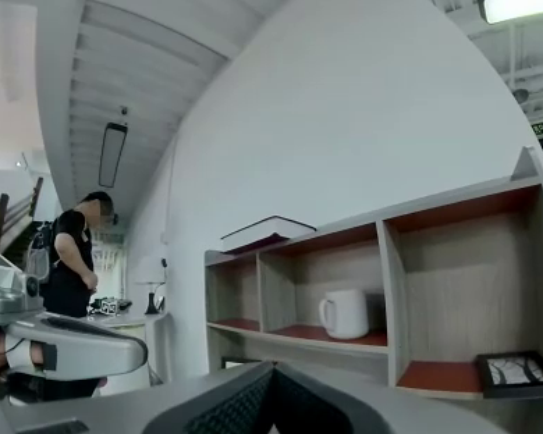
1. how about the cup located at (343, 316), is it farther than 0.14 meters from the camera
yes
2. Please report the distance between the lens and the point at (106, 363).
0.101 meters
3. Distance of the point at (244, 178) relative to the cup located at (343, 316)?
0.691 meters
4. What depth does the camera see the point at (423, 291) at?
0.333 meters
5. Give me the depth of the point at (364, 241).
0.459 meters
